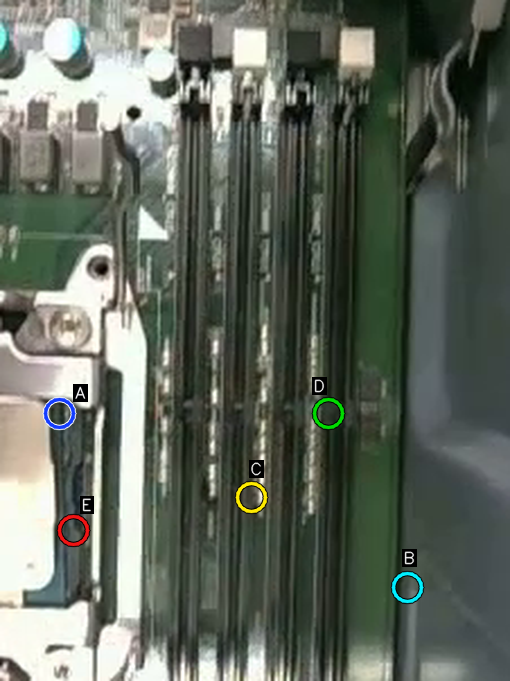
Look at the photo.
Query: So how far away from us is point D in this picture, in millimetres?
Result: 184
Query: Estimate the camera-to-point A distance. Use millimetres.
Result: 178
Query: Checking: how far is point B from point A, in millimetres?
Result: 79
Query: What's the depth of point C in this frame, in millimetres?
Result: 184
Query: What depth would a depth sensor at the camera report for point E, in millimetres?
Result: 181
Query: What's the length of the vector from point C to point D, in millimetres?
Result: 23
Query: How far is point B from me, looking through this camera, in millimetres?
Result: 184
